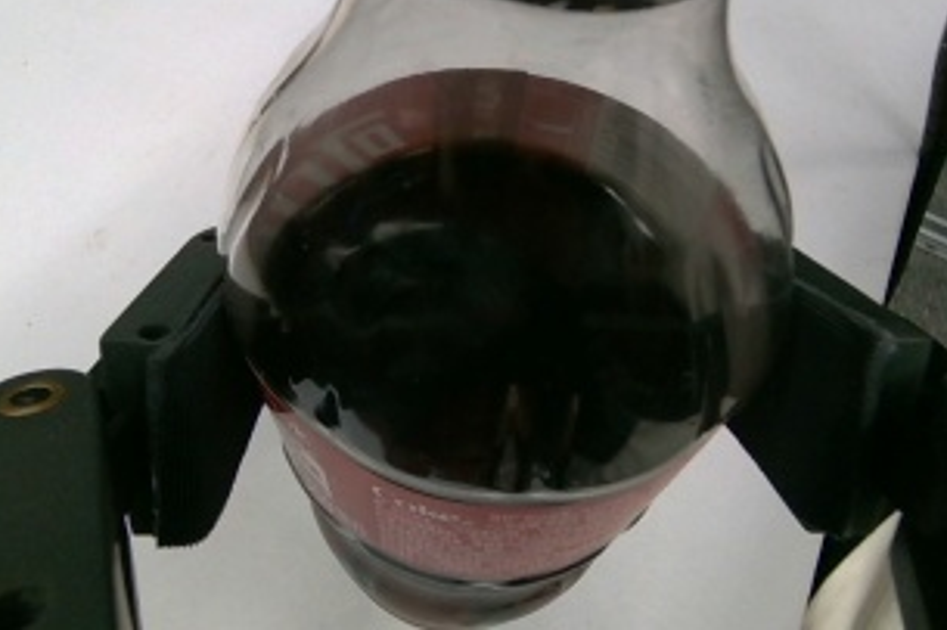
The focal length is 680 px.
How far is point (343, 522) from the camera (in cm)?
9.5
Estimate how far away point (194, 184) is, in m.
0.287
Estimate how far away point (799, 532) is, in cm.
21.5
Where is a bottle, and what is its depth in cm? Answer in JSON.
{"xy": [507, 231], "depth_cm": 6.6}
